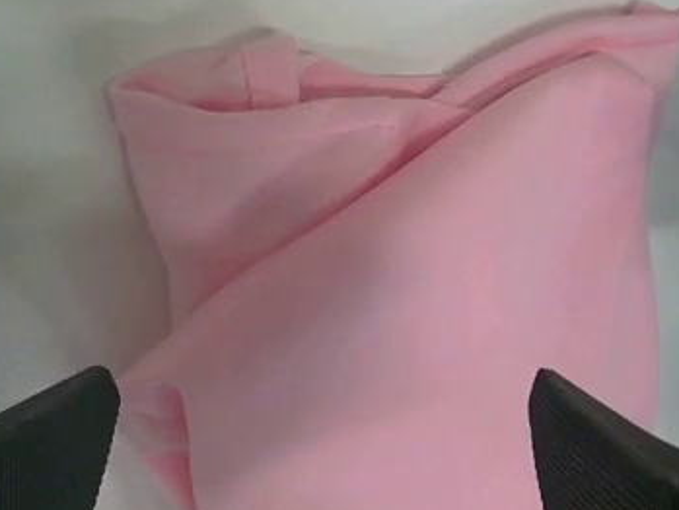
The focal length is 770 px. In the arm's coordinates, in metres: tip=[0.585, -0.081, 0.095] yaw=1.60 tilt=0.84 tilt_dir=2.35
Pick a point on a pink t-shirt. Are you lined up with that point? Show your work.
Pink t-shirt: at (407, 403)
Going straight down, the gripper lands at: (148, 280)
Error right in the picture: about 0.068 m
Error up in the picture: about -0.046 m
Picture right, in the arm's axes = (cos(yaw), sin(yaw)) = (cos(1.60), sin(1.60)) = (-0.029, 1.000)
Picture up, in the arm's axes = (-sin(yaw), cos(yaw)) = (-1.000, -0.029)
Move = error right * picture right + error up * picture up = 0.068 * (-0.029, 1.000) + (-0.046) * (-1.000, -0.029) = (0.044, 0.069) m
Target = tip + move = (0.585, -0.081) + (0.044, 0.069) = (0.629, -0.012) m
Distance to move = sqrt(0.044^2 + 0.069^2) = 0.082 m
Lined up (within 0.02 m)? 0.082 >= 0.02, so no
